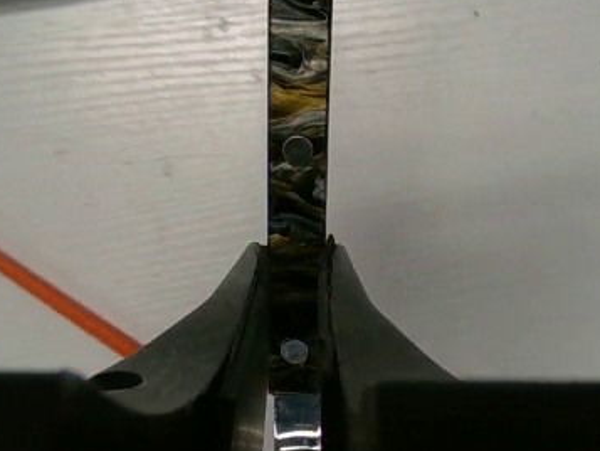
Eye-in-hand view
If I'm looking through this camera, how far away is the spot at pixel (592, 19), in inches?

9.1 in

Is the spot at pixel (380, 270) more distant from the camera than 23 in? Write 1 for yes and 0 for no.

0

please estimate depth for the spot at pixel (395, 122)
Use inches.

9.4 in

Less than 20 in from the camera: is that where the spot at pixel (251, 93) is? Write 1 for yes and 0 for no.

1

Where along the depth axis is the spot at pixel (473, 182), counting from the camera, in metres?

0.241 m

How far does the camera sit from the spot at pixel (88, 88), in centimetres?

23.9 cm

